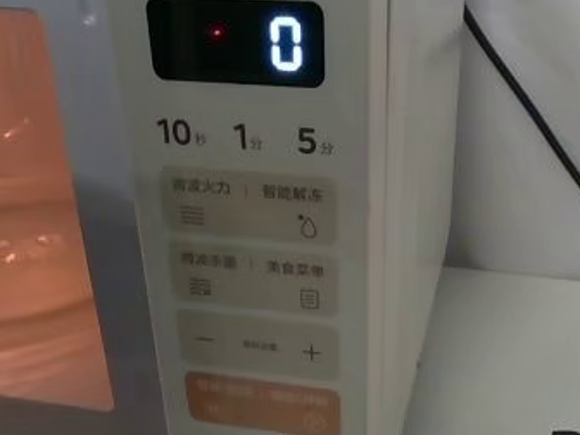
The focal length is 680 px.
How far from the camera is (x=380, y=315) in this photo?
0.744ft

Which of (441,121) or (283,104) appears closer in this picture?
(283,104)

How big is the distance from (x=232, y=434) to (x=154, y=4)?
0.513 ft

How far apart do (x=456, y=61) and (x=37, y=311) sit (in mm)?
291

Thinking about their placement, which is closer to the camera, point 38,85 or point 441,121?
point 441,121

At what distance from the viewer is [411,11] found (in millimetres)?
234

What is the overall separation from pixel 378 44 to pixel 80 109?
0.100 m

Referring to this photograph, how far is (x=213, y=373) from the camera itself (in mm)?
252

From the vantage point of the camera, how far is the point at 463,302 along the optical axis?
48.1 cm

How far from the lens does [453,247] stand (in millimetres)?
531

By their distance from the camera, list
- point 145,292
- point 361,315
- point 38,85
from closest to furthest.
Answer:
point 361,315
point 145,292
point 38,85

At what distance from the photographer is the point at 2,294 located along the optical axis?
410 mm

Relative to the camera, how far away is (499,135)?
47.8cm

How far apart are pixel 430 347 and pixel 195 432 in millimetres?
209

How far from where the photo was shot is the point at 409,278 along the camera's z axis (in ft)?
0.989

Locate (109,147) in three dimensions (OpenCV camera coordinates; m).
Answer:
(-0.058, -0.023, 0.232)

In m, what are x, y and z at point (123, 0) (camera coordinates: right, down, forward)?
(-0.047, -0.063, 0.205)

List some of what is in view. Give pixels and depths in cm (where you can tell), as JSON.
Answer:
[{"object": "orange key", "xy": [264, 404], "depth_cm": 25.1}, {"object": "black cable", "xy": [563, 161]}]
